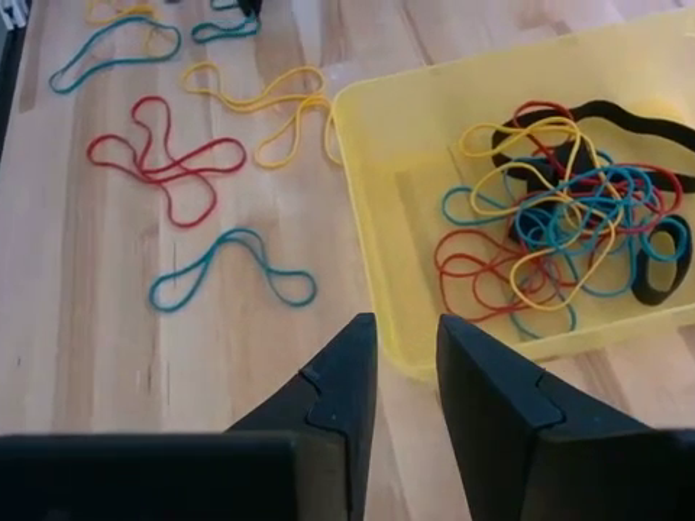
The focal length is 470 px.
Q1. Who is nearer to the camera, point (16, 246) or point (600, 398)? Tell me briefly.
A1. Looks like point (600, 398).

Q2. Relative to the camera, is point (303, 391) farther off than point (236, 288)? (Y/N)
A2. N.

Q3. Point (16, 246) to point (236, 288), how far? Roughly is fine. Tell me briefly.
A3. 186 mm or so.

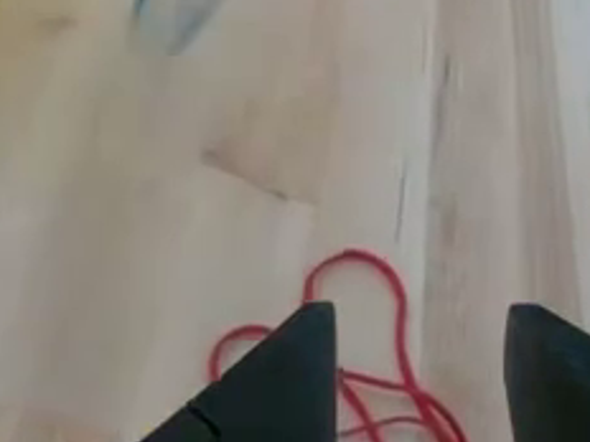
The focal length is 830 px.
Q4. Who is nearer to the camera, point (278, 29) or point (273, 262)? Tell me briefly.
A4. Looks like point (273, 262).

Q5. Relative to the camera, is point (413, 102) farther off than point (179, 273)? (Y/N)
A5. Y.

Q6. Point (286, 217) to point (179, 273), how far? Roughly is fine. Tell me briefly.
A6. 45 mm or so.

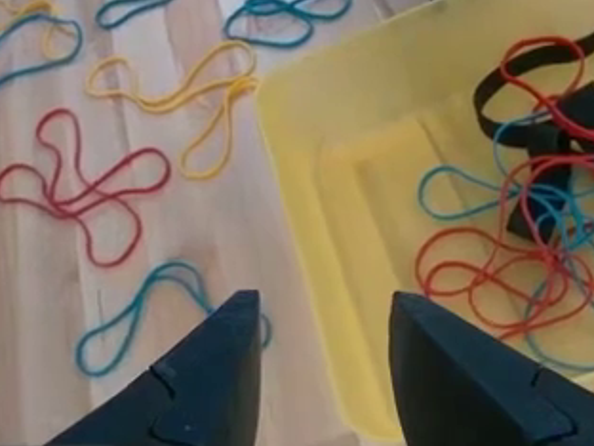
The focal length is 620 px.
Q7. Who is nearer to the camera, point (404, 355) or point (280, 439)? Tell me briefly.
A7. Looks like point (404, 355).

Q8. Relative to the camera, is point (189, 284) farther off than point (160, 429)? (Y/N)
A8. Y.

Q9. Point (256, 271) to point (160, 429), how far? Roughly is fine. Tell me briefly.
A9. 276 mm or so.

